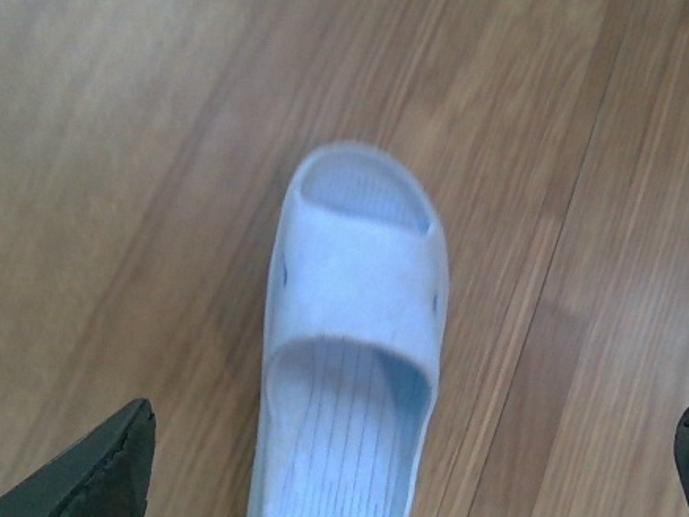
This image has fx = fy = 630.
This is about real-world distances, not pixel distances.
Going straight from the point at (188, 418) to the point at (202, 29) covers 22.9 centimetres.
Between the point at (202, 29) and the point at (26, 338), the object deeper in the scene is the point at (202, 29).
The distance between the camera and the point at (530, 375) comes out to 37.2 centimetres.
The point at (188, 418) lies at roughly 32.6 centimetres from the camera.
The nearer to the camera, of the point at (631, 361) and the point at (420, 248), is the point at (420, 248).
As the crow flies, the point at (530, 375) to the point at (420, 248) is 11.1 centimetres.
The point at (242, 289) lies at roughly 35.0 centimetres from the camera.
